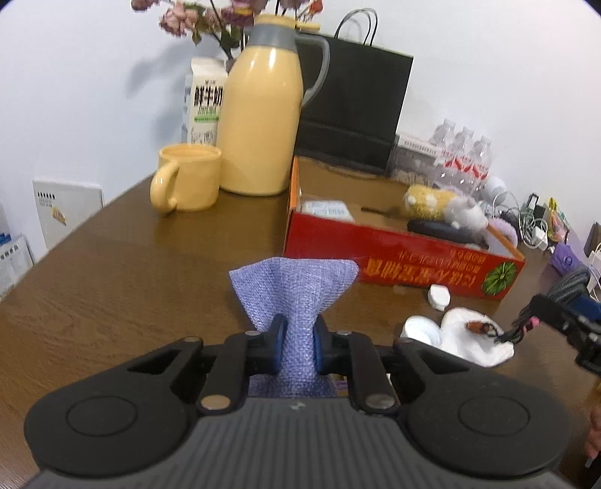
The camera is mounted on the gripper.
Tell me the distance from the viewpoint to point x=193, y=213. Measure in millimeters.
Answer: 377mm
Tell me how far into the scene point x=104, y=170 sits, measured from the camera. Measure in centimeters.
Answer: 71.6cm
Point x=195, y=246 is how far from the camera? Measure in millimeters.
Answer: 309mm
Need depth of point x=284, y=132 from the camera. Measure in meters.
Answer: 0.431m
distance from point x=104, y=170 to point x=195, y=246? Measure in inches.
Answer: 27.4in
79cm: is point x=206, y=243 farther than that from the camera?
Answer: no
